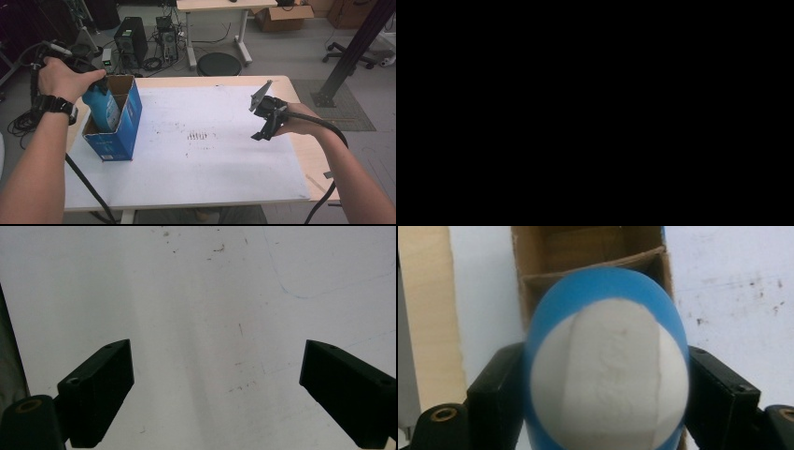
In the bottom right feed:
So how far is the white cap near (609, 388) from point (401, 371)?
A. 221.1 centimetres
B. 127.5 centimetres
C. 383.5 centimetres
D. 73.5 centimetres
B
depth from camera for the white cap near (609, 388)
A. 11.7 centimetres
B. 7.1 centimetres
B
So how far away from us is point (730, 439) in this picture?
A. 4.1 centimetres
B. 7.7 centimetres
B
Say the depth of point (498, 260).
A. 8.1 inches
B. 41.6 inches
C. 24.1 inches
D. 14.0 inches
D
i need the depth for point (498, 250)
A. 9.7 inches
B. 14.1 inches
B
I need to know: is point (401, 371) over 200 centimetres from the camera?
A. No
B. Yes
A
